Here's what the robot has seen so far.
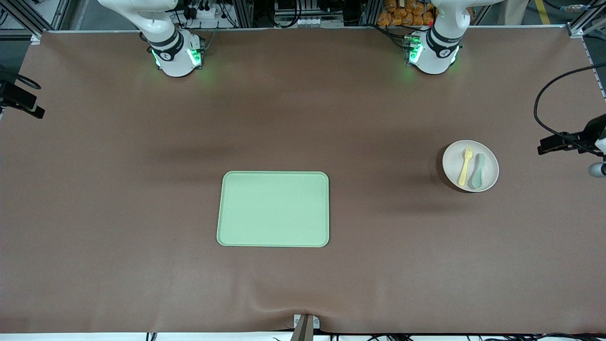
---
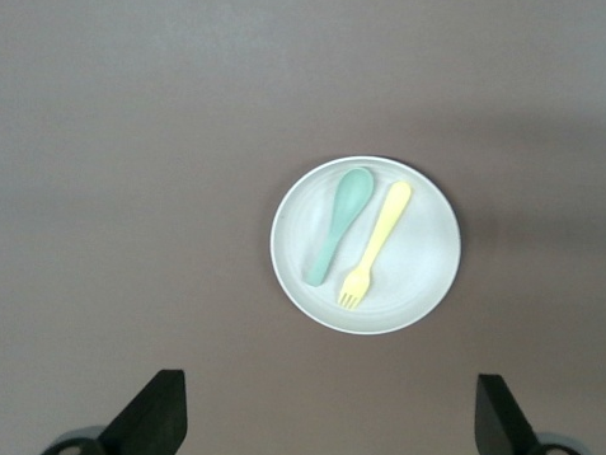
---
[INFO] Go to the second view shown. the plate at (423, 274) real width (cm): 20.2
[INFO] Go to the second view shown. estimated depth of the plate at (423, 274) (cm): 54.2
